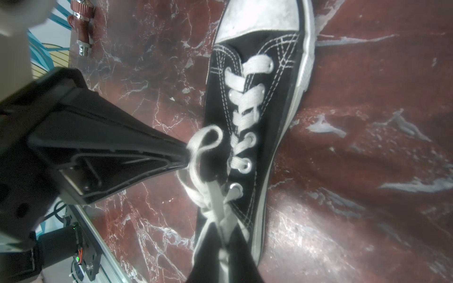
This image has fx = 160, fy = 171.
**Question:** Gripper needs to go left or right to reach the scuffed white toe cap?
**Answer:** right

